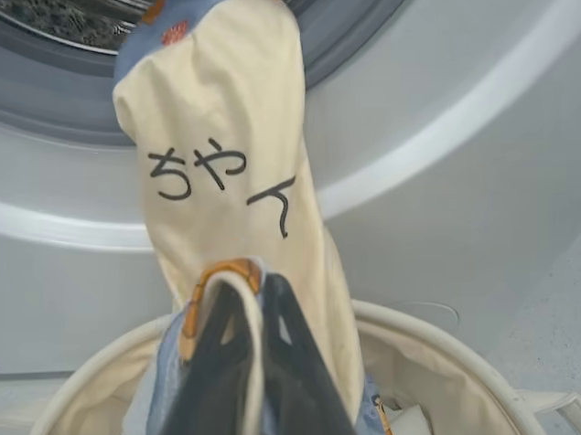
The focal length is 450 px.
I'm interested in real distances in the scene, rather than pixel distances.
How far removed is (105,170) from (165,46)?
9.8cm

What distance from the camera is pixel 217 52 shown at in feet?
0.775

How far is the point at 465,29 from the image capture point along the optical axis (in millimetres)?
235

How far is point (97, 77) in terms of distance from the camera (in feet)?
0.946

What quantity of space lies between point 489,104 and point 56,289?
342mm

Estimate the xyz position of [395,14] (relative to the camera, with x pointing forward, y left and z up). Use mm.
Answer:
(226, -52, 101)

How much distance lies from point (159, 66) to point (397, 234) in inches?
7.58

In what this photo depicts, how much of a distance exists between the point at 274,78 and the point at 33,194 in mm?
191

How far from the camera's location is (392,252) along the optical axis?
33.9cm

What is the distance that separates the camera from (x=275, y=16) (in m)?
0.234

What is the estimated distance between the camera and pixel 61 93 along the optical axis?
280 mm

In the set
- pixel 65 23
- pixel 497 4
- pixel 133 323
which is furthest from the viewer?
pixel 133 323

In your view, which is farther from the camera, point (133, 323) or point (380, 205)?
point (133, 323)

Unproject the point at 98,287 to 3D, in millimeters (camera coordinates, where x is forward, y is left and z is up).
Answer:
(357, 157, -57)

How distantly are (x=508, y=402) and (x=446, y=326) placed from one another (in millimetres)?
183

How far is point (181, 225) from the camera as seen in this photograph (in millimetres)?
263

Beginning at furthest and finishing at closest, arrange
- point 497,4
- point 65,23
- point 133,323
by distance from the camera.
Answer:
point 133,323, point 65,23, point 497,4

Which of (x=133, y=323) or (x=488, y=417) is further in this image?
(x=133, y=323)

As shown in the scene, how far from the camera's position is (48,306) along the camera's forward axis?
380 millimetres

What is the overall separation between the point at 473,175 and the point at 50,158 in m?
0.268

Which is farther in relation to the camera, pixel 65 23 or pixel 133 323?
pixel 133 323

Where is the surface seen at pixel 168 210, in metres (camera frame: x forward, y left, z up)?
(0.263, 0.072, 0.004)

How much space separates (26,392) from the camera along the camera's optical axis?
503 mm
